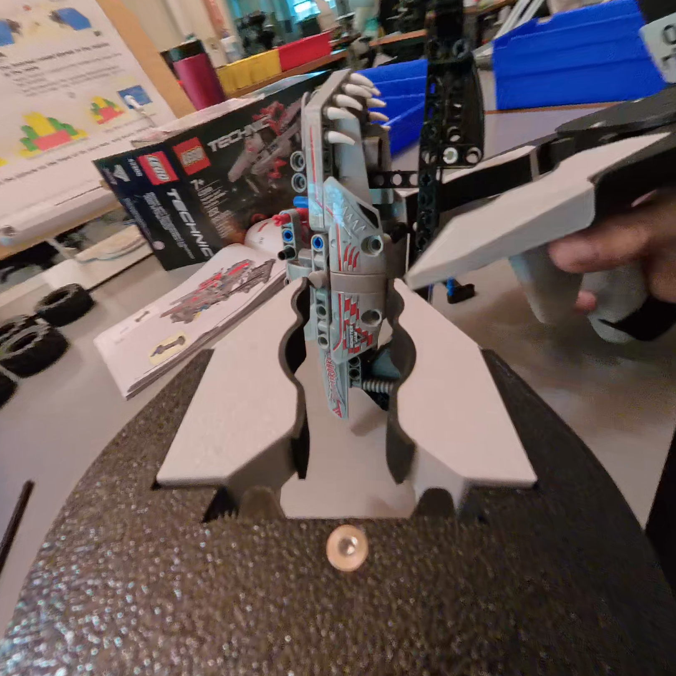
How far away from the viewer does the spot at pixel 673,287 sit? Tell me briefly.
I'd estimate 0.154 m.
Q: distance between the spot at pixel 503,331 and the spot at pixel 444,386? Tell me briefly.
0.177 m or so.
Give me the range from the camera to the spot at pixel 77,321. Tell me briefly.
It's about 0.408 m away.
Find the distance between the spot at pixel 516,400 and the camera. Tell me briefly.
The depth is 0.079 m.
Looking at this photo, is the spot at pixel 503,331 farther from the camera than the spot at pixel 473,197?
Yep
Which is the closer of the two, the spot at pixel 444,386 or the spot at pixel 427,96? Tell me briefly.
I'd say the spot at pixel 444,386.
